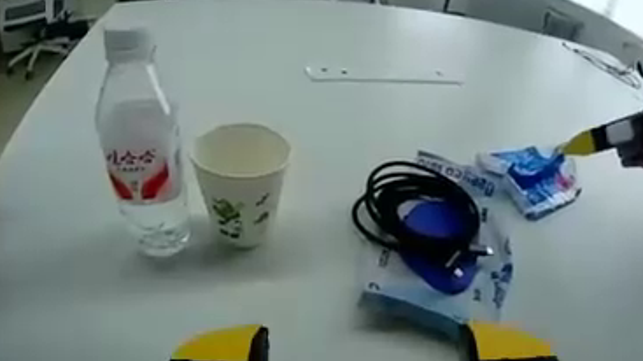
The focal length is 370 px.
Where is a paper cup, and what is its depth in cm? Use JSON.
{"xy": [239, 160], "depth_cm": 27.7}
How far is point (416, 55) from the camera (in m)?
0.76
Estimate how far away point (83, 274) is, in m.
0.22
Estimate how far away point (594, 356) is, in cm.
24.0
